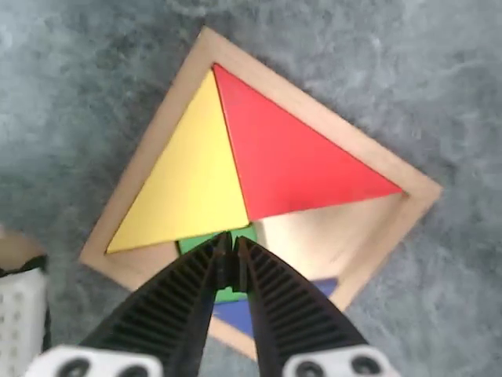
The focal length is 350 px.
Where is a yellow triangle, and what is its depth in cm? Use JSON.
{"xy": [190, 195], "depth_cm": 15.7}
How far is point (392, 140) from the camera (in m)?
0.155
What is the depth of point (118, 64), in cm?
14.8
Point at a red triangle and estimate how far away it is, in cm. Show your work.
Location: (292, 169)
Endpoints: (248, 215), (308, 126)
Size in the image = sqrt((308 - 248)^2 + (215 - 126)^2) = 107 px
Real size ≈ 4.7 cm
Depth = focal length * real size / size in the image = 350 * 4.7 / 107 = 15.4 cm
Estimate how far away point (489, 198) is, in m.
0.161
